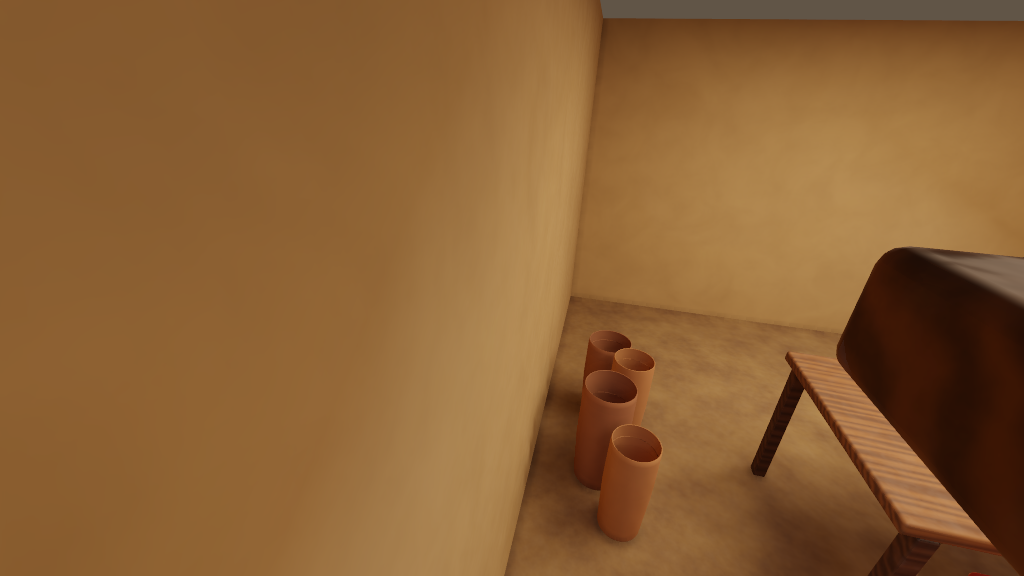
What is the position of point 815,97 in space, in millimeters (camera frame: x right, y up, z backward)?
(2262, 1420, -2972)

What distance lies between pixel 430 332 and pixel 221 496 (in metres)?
0.29

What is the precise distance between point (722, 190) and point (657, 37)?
1320 millimetres

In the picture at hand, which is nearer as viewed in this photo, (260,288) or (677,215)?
(260,288)

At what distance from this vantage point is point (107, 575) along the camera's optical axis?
0.17 m

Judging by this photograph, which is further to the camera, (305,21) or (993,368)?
(305,21)

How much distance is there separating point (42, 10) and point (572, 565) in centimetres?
210.4

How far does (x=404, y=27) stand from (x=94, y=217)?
0.944 feet

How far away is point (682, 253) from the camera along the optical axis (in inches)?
144.47

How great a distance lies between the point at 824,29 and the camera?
110.35 inches

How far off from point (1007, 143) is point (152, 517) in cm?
467.3

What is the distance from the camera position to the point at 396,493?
1.541 feet

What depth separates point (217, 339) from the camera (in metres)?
0.21

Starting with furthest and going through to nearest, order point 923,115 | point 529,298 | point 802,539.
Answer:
point 923,115
point 802,539
point 529,298

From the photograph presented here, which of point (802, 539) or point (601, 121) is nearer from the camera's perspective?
point (802, 539)

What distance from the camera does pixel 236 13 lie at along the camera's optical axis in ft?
0.65

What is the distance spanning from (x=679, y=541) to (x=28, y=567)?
7.301ft

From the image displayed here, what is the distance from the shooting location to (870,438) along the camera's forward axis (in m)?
1.42

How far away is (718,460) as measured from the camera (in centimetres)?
228.0

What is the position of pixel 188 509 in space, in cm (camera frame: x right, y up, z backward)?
(-17.0, -11.6, -20.9)

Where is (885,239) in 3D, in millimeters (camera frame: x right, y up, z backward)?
(3042, 395, -3246)

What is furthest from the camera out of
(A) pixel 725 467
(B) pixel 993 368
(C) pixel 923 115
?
(C) pixel 923 115

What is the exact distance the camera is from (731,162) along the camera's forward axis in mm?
3274
